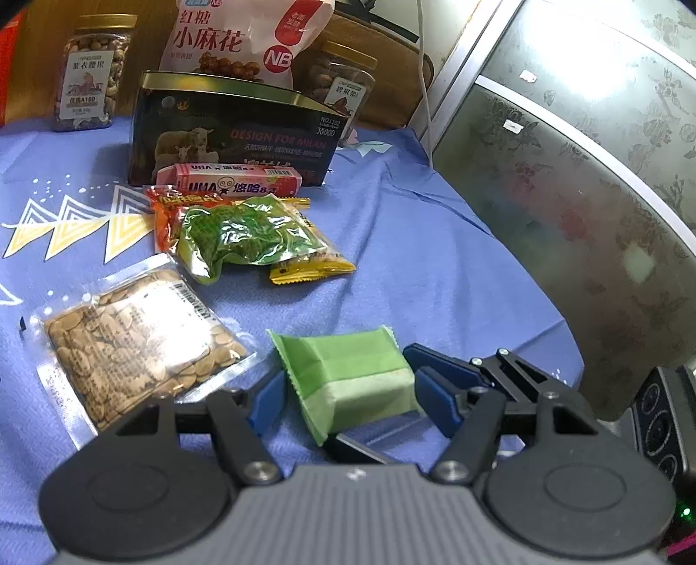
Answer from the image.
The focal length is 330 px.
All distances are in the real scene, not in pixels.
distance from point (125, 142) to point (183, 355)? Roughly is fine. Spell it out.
eleven inches
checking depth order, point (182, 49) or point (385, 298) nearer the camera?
point (385, 298)
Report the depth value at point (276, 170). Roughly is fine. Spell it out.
eleven inches
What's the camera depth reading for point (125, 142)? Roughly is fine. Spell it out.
ten inches
